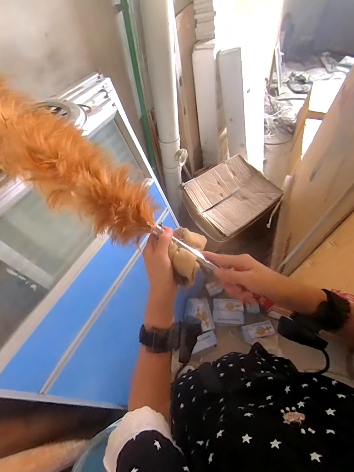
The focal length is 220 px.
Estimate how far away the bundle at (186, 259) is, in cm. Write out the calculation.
Opposite edges: (193, 232), (178, 285)
Real size ≈ 9.5 cm
Size in the image = √((193 - 178)² + (285 - 232)²) = 55 px
Distance = focal length · real size / size in the image = 220 · 9.5 / 55 = 38.0 cm
